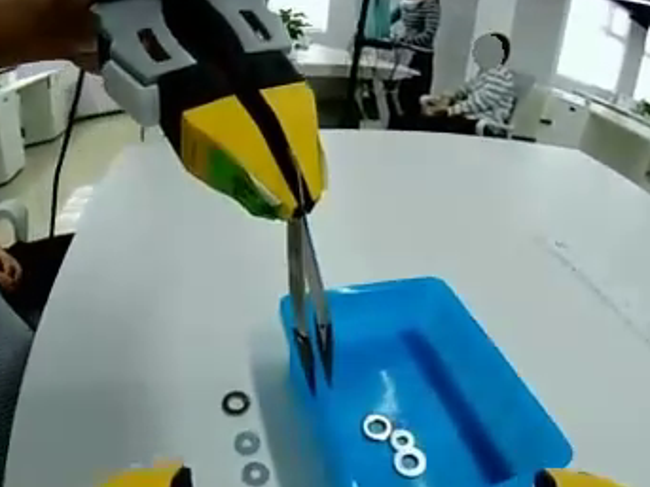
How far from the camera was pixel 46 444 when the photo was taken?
7.62 inches

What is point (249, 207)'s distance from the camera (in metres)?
0.134

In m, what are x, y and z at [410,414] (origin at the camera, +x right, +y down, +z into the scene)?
(0.055, 0.111, 0.241)

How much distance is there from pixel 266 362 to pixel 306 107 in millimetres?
195

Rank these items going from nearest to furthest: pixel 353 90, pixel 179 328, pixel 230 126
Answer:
pixel 230 126 → pixel 179 328 → pixel 353 90

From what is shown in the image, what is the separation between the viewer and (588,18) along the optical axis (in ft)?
11.954

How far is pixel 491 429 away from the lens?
0.714 ft

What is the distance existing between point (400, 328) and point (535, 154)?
0.769 meters

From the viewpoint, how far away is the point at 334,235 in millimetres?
437

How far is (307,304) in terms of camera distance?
153mm

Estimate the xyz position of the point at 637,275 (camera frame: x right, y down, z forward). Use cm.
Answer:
(41.9, 3.0, 41.8)

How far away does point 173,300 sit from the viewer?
0.328 meters

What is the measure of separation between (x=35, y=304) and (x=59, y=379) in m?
0.590

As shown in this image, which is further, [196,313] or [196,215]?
[196,215]

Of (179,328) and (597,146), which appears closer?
(179,328)

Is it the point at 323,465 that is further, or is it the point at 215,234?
the point at 215,234

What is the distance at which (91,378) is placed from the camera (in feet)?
0.813

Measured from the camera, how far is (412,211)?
504 mm

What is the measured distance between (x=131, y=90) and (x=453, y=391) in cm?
25.8

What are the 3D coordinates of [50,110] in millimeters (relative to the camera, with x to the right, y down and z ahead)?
(-2669, -1359, 3055)

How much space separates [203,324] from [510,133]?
2162 mm

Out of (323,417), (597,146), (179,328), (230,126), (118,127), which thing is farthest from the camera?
(118,127)

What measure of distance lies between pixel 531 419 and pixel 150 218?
0.442 meters
